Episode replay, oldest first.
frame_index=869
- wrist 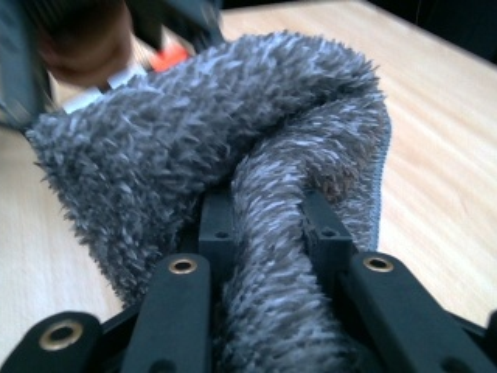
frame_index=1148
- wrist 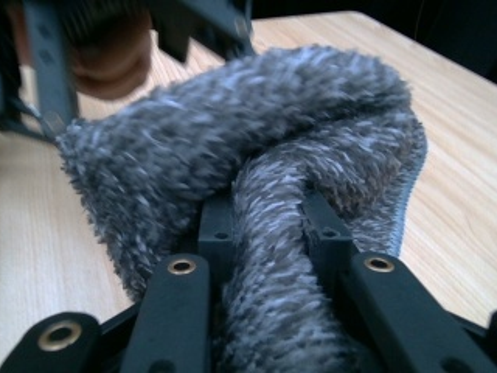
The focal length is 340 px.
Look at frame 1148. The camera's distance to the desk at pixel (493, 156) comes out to 347 mm.
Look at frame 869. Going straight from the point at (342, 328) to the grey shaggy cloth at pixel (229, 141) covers 52 mm.
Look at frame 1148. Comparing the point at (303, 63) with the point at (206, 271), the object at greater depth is the point at (303, 63).
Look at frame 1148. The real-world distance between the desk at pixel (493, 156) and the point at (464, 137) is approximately 33 mm.
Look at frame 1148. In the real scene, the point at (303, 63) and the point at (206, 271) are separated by 66 mm, point to point.
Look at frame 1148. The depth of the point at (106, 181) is 87 mm.
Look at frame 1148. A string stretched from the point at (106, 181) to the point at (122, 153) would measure 9 mm.
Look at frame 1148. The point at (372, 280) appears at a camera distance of 66 mm.
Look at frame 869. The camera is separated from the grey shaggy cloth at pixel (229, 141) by 91 mm.
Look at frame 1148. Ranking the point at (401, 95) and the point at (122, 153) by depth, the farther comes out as the point at (401, 95).
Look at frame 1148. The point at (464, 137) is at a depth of 365 mm.
